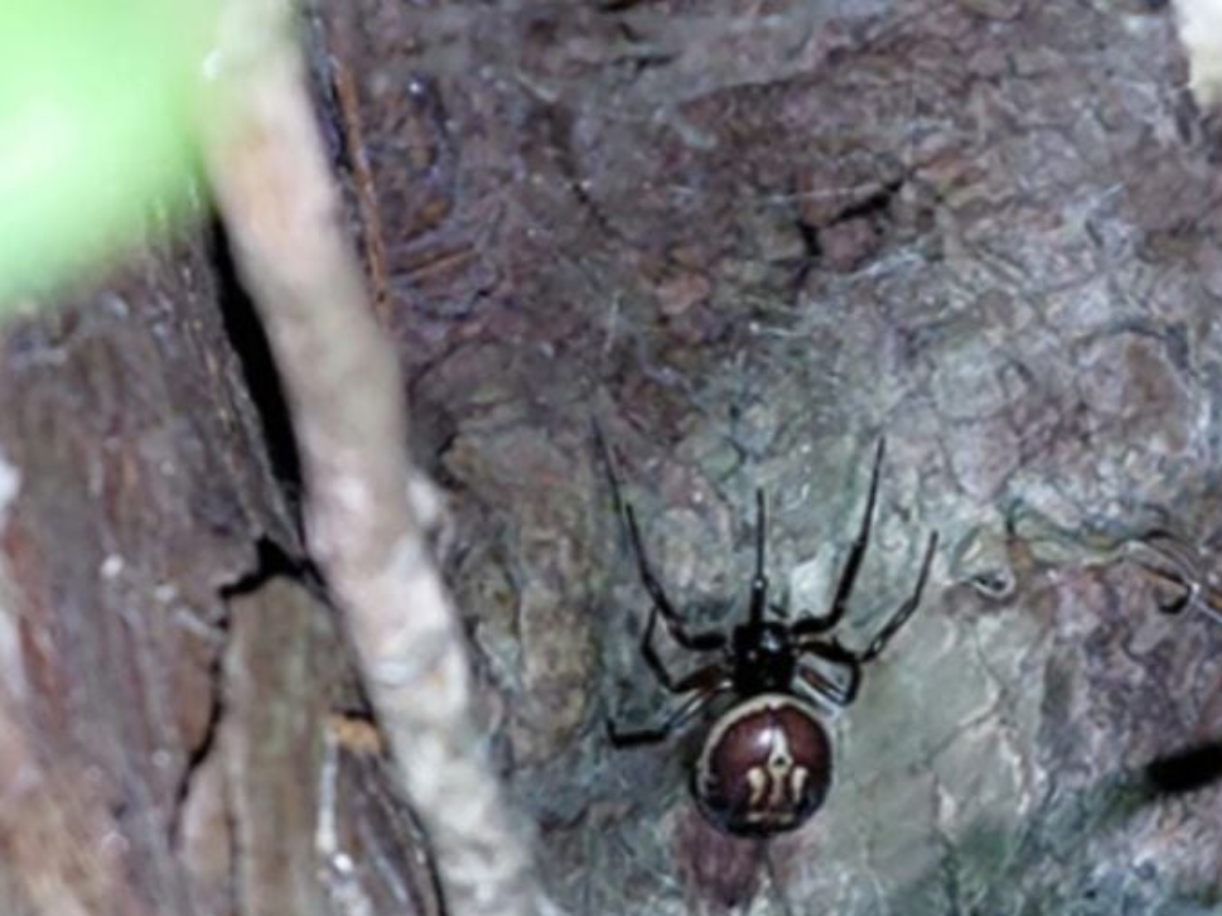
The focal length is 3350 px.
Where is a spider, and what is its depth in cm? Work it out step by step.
Position in the image: (759, 683)
Edge pixels: (744, 835), (763, 491)
Size in the image = √((763 − 744)² + (835 − 491)²) = 345 px
Real size ≈ 1.9 cm
Distance from the camera = focal length × real size ÷ size in the image = 3350 × 1.9 ÷ 345 = 18.4 cm
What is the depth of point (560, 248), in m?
0.176
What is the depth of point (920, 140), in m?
0.178
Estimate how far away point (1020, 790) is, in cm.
17.4
